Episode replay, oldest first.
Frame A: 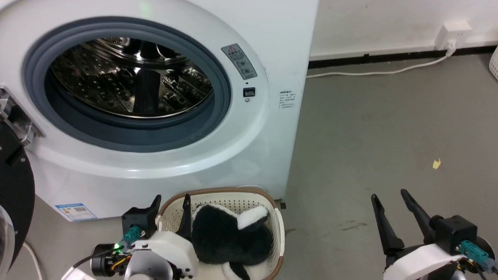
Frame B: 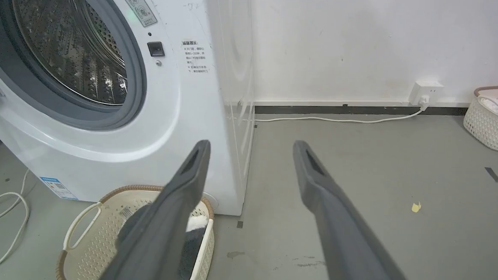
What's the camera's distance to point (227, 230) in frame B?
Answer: 58.4cm
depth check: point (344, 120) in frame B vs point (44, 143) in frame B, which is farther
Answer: point (344, 120) in frame B
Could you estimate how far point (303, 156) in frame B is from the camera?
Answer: 10.0cm
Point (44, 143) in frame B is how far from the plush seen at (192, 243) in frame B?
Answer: 42.2cm
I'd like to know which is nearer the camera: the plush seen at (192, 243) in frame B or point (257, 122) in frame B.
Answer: the plush seen at (192, 243) in frame B
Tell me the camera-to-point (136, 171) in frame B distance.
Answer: 49.3cm
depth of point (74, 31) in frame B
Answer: 51.5cm
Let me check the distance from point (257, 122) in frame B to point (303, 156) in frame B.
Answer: 84.8cm
